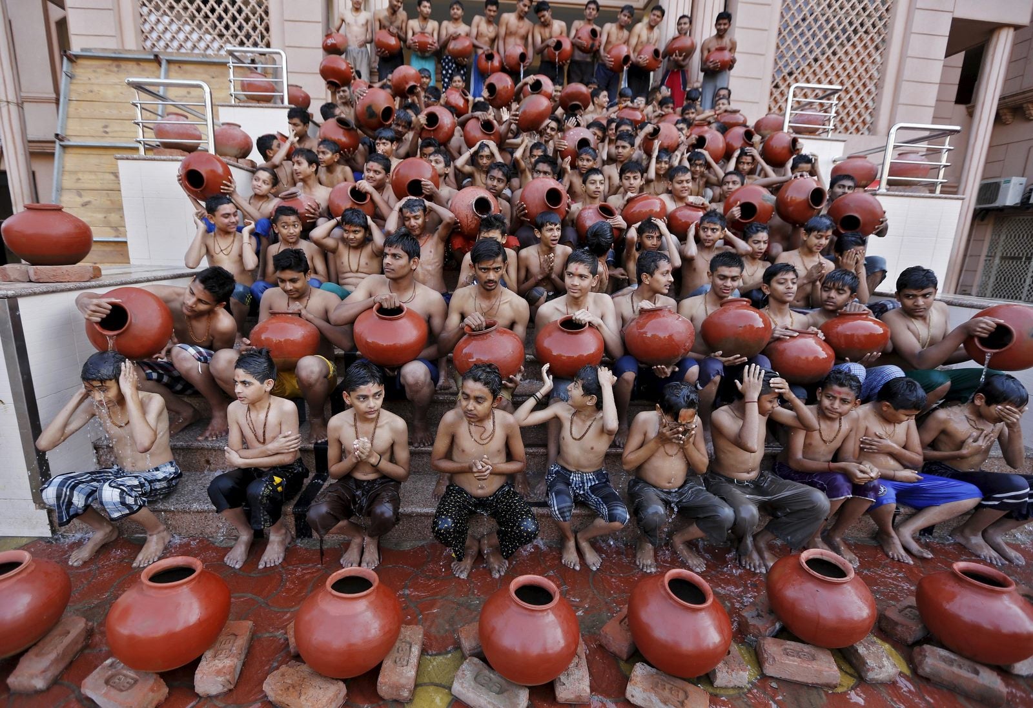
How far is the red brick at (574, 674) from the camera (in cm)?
230.1
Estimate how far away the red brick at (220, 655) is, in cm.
233.6
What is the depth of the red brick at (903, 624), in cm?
277.9
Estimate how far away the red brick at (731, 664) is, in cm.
241.6
